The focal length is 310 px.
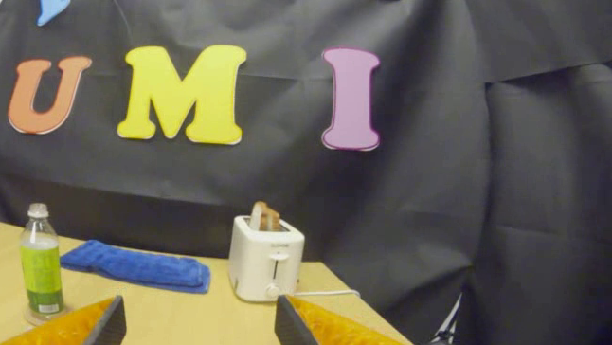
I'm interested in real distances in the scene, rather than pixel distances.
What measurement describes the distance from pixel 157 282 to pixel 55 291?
26.1cm

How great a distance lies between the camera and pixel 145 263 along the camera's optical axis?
2.027 ft

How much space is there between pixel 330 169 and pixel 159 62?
0.581m

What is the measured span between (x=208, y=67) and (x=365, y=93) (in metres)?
0.426

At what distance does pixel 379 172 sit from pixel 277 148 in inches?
10.81

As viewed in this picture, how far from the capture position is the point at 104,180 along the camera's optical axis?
710 millimetres

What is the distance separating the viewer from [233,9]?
780 millimetres

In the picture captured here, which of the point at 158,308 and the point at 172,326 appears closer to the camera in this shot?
the point at 172,326

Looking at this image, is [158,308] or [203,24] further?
[203,24]

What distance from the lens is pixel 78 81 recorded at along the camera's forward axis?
0.702 metres

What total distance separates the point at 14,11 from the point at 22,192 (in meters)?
0.886

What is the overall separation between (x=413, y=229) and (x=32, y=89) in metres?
1.265

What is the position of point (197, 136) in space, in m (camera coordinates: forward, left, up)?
(0.754, 0.280, 0.109)

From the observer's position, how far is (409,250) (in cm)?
76.6

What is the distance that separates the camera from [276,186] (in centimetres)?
77.8

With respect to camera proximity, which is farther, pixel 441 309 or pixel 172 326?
pixel 441 309

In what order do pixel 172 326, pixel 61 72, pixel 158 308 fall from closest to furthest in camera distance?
pixel 172 326
pixel 158 308
pixel 61 72

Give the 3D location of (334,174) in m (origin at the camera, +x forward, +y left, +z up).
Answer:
(0.784, -0.075, -0.007)

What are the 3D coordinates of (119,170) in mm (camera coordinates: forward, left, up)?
(719, 503, 6)

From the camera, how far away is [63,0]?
0.683m

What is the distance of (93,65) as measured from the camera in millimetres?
712

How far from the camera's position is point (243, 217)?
71.9 cm

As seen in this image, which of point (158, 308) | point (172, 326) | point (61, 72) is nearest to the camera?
point (172, 326)
